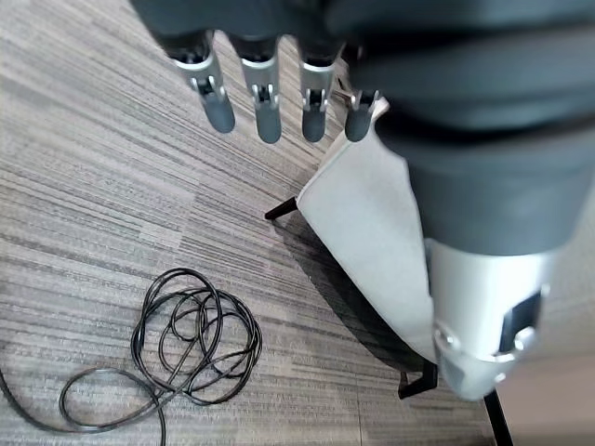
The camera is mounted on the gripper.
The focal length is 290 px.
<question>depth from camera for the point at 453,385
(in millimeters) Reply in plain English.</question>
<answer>The depth of the point at 453,385 is 131 millimeters.</answer>
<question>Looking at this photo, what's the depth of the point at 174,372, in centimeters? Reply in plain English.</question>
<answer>Relative to the camera, the point at 174,372 sits at a depth of 46.4 centimeters.</answer>
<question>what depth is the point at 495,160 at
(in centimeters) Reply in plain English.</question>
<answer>The distance between the lens and the point at 495,160 is 6.1 centimeters.</answer>
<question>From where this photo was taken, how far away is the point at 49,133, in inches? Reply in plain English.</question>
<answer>The point at 49,133 is at a depth of 20.6 inches.</answer>
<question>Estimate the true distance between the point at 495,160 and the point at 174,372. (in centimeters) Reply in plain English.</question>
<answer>From the point at 495,160 to the point at 174,372 it is 52.3 centimeters.</answer>
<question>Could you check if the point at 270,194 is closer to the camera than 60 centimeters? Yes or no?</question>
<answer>No.</answer>
